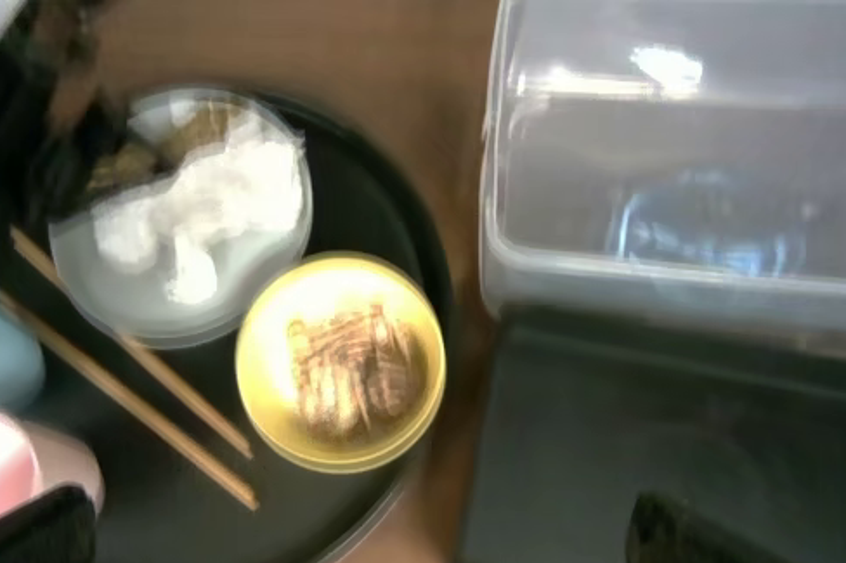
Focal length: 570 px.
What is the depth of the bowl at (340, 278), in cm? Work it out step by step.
Real size ~ 12.5 cm
Edge pixels: (293, 269), (389, 460)
Size in the image = sqrt((389 - 293)**2 + (460 - 269)**2) = 214 px
Distance from the camera = focal length * real size / size in the image = 570 * 12.5 / 214 = 33.3 cm
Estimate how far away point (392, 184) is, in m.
0.39
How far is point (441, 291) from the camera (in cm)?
37.0
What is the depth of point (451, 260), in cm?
38.6
